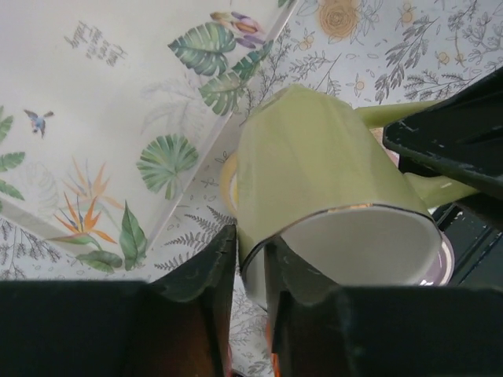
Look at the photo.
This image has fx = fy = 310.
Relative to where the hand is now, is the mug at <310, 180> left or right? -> right
